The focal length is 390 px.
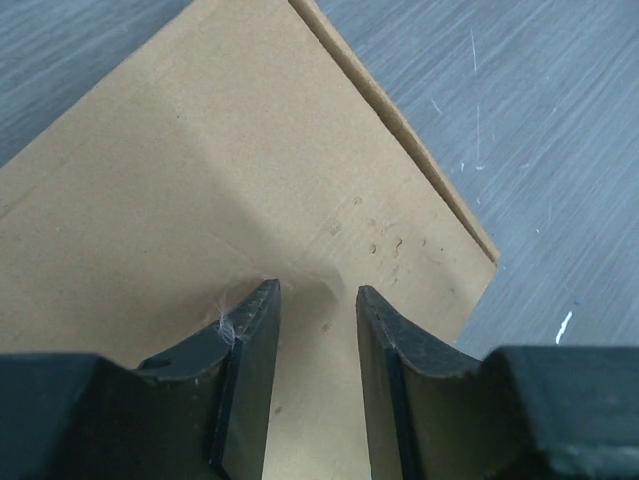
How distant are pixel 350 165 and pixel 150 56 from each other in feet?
0.27

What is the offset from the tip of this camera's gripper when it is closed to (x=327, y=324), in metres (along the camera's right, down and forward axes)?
(0.005, 0.017, 0.009)

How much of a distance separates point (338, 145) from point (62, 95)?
118 millimetres

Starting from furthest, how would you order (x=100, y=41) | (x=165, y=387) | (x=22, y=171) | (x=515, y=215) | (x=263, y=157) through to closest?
(x=515, y=215) → (x=100, y=41) → (x=263, y=157) → (x=22, y=171) → (x=165, y=387)

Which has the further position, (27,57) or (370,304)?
(27,57)

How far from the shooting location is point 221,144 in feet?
0.46

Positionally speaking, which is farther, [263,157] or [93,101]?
[263,157]

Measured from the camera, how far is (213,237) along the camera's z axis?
0.14 m

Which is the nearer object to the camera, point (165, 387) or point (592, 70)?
point (165, 387)

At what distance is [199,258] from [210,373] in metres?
0.08

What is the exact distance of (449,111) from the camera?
26.2 centimetres

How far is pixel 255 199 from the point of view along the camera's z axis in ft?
0.48

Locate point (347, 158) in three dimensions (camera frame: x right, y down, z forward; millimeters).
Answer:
(12, -34, 162)

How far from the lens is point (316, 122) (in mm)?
156

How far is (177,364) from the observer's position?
0.07 m

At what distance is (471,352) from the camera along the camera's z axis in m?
0.28

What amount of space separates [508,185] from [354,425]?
21.6 centimetres

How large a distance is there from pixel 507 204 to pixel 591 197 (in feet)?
0.37

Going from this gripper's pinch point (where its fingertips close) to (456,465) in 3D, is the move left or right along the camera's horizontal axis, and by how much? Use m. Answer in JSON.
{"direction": "right", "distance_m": 0.020}

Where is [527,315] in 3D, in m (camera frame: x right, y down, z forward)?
(0.167, 0.059, 0.312)

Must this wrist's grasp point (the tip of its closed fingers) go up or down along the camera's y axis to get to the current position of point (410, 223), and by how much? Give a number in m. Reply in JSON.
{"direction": "up", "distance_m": 0.025}

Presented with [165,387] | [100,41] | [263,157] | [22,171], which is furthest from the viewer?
[100,41]

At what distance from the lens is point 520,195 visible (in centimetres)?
30.0

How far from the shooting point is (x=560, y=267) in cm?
32.9

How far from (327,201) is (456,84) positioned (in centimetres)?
16.6

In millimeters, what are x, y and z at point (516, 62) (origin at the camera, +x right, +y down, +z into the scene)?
(148, -135, 291)

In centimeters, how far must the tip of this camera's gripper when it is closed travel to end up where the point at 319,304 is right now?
1.1
